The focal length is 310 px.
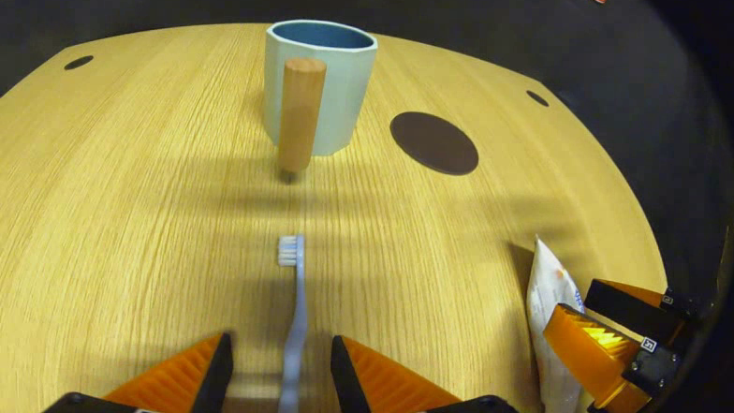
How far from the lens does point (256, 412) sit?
0.116 metres

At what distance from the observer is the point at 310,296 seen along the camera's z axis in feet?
0.554

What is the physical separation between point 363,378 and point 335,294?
0.075m

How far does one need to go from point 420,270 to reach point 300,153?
12.1 cm

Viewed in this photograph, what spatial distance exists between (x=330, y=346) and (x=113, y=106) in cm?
35.1

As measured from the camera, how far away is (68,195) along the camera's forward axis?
0.502 feet

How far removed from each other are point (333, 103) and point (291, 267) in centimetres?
13.2

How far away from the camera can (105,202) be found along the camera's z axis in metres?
0.162

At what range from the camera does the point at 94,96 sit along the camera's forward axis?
9.15 inches

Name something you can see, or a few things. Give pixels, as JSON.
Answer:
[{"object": "wooden peg-shaped handle", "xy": [300, 115]}]

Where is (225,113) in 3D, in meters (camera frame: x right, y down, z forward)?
(-0.133, -0.106, 0.256)

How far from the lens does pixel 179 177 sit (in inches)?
7.79

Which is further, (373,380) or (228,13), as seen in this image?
(228,13)

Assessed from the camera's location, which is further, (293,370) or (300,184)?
(300,184)

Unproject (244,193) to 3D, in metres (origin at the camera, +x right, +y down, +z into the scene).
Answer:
(-0.088, -0.011, 0.205)

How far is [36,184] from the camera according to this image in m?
0.145

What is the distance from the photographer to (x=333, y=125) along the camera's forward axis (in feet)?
0.730
